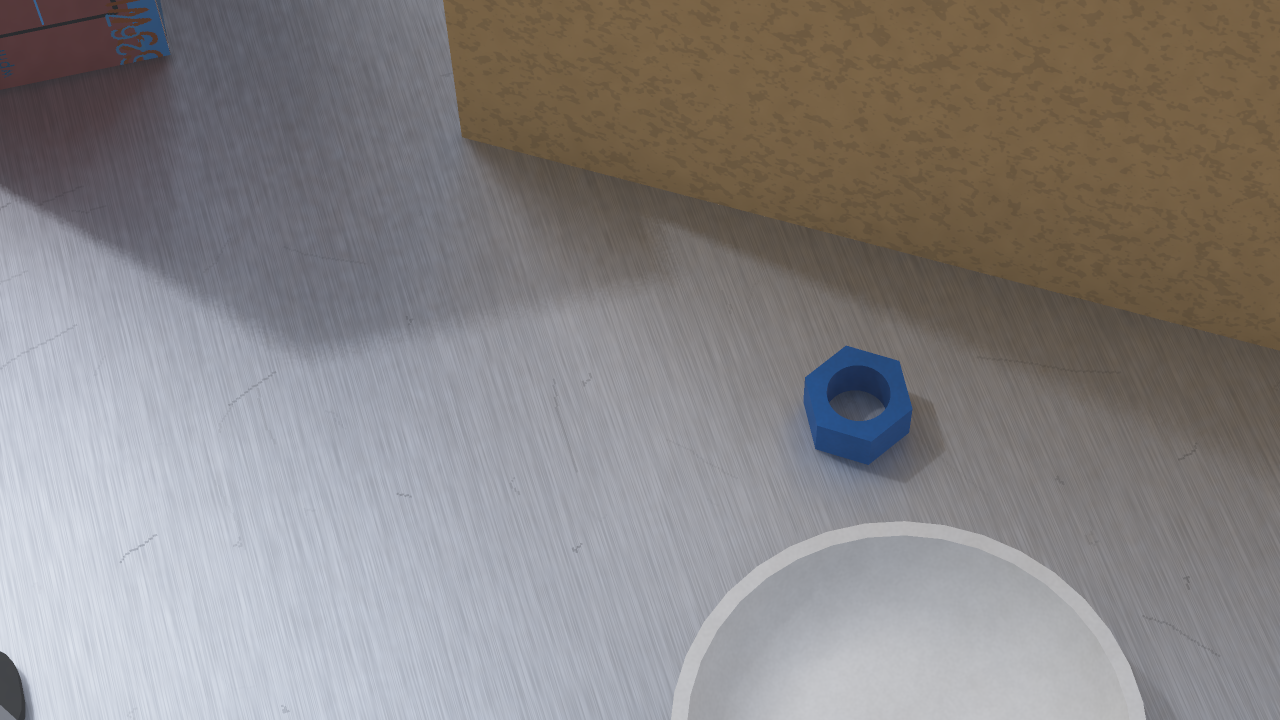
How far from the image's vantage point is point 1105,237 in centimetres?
51.9

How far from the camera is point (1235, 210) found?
498 millimetres

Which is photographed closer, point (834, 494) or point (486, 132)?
point (834, 494)

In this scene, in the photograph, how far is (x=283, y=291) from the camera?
545 mm

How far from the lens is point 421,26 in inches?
22.79

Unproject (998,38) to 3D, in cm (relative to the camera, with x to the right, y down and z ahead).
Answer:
(6.5, -5.8, 47.7)

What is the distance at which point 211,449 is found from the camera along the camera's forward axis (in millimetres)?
527

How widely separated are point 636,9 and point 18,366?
0.485ft

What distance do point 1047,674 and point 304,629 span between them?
0.14 meters

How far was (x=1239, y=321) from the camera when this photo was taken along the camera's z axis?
0.53m

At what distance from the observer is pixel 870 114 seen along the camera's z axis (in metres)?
0.51

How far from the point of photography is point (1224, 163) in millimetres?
487

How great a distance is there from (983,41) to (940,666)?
11.8 centimetres

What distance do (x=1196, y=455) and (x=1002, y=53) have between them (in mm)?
97

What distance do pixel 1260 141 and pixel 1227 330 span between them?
65 mm

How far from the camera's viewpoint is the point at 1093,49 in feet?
1.54

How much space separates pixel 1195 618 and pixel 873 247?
0.10 metres

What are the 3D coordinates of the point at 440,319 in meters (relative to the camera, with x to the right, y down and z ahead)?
(-0.041, -0.008, 0.541)

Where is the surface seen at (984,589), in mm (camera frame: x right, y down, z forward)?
(65, 43, 496)

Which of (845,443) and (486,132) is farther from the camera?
(486,132)
